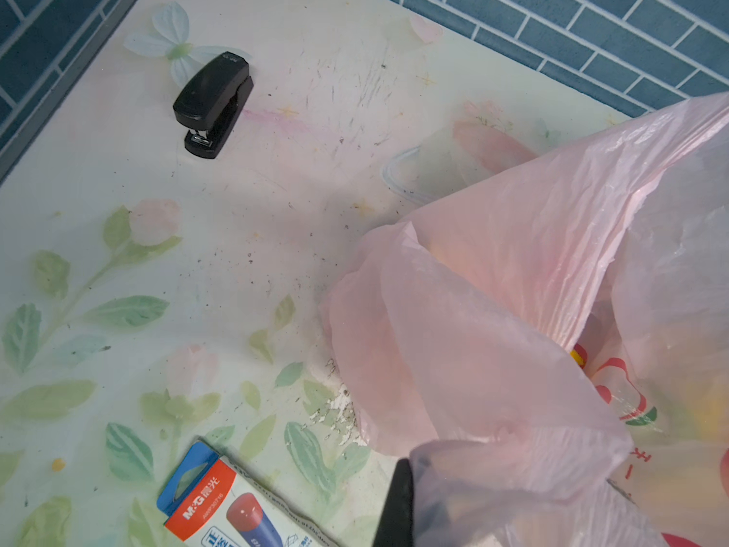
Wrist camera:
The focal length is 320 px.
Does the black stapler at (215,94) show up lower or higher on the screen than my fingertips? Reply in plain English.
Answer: In the image, the black stapler at (215,94) appears higher than the fingertips.
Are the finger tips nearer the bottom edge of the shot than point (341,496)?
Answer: No.
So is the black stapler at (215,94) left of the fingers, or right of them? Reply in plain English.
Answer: Left for the black stapler at (215,94).
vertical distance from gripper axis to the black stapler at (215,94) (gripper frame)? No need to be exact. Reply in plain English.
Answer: 10 cm up.
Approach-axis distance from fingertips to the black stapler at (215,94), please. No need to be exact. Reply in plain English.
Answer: It's 29 cm.
